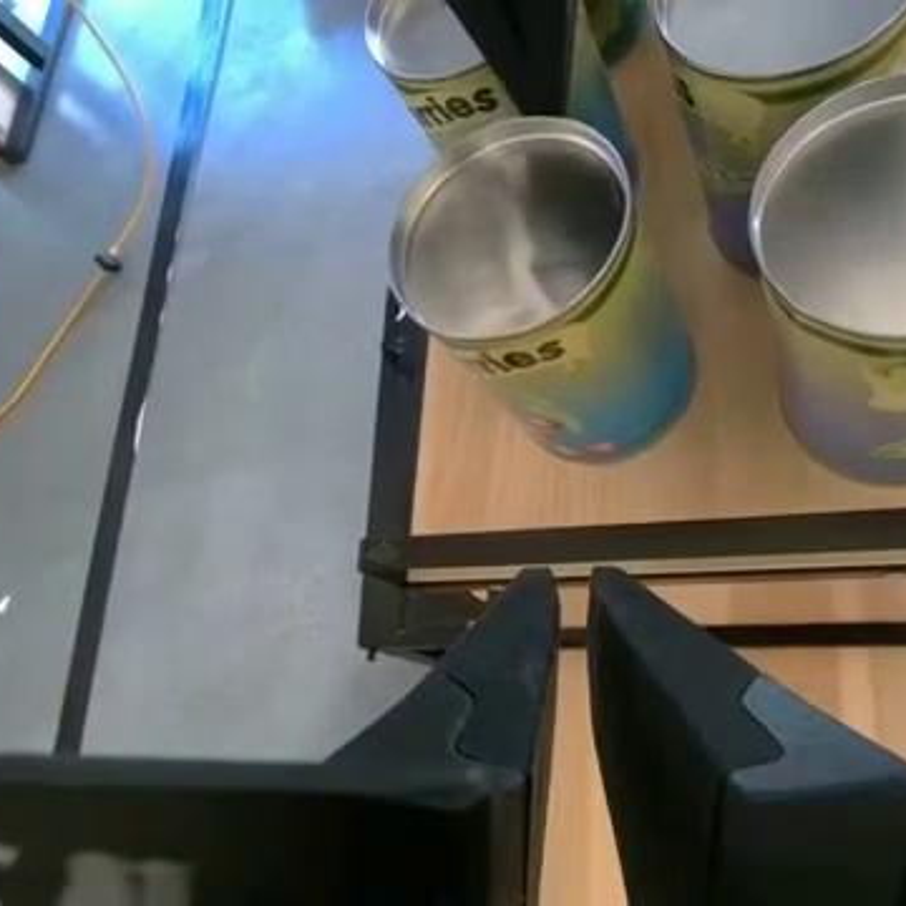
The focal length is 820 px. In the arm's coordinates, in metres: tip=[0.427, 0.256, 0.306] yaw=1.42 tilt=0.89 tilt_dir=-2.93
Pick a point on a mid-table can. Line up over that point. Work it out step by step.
Mid-table can: at (768, 54)
Going straight down, the gripper lands at: (794, 787)
Error right in the image ≈ 0.042 m (measured parallel to the ground, though from here the point appears left of the landing spot)
Error up in the image ≈ 0.150 m
Image right, in the arm's axes = (cos(yaw), sin(yaw)) = (cos(1.42), sin(1.42)) = (0.150, 0.989)
Image up, in the arm's axes = (-sin(yaw), cos(yaw)) = (-0.989, 0.150)
Move = error right × image right + error up × image up = 0.042 × (0.150, 0.989) + 0.150 × (-0.989, 0.150) = (-0.142, 0.064) m
Goal = tip + move = (0.427, 0.256) + (-0.142, 0.064) = (0.285, 0.320) m
Length of the move = √((-0.142)² + 0.064²) = 0.156 m
Lined up before moving (within 0.02 m)? 0.156 ≥ 0.02, so no
